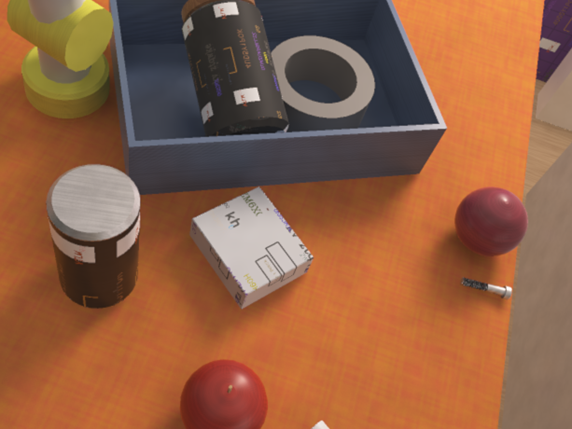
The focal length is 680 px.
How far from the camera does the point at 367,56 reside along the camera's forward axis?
79.7cm

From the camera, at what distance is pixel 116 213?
48.4 centimetres

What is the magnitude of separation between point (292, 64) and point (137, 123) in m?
0.175

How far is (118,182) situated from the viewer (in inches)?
19.61

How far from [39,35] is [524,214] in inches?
18.39

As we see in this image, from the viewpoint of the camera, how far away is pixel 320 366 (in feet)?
1.914

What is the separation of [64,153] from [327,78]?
29.1 centimetres

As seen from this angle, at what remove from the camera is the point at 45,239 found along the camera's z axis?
23.46 inches

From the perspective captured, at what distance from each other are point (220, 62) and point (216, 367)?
0.906 ft

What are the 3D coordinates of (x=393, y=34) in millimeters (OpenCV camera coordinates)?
(115, -194, 737)

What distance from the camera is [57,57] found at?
0.600 meters

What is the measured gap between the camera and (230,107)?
610 mm

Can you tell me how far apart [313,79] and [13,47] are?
1.055 feet

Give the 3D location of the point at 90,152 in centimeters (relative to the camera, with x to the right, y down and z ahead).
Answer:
(-18.8, -6.0, 65.4)

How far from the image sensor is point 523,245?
165.3 centimetres

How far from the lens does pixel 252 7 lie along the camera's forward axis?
25.45 inches

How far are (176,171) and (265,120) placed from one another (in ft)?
0.304

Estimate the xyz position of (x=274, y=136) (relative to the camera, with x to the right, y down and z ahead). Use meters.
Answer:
(-0.010, -0.070, 0.611)
